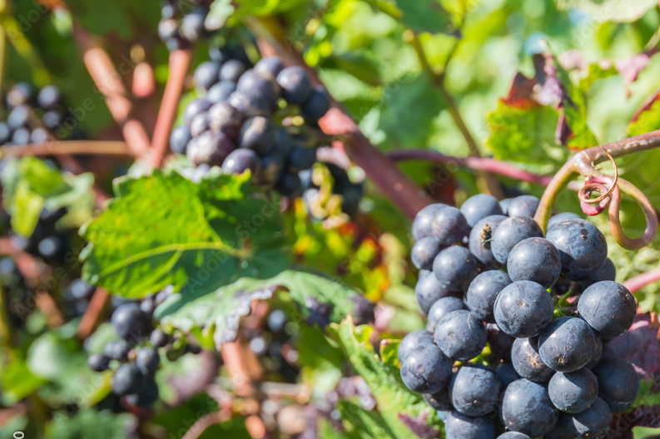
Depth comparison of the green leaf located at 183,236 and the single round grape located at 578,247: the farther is the green leaf.
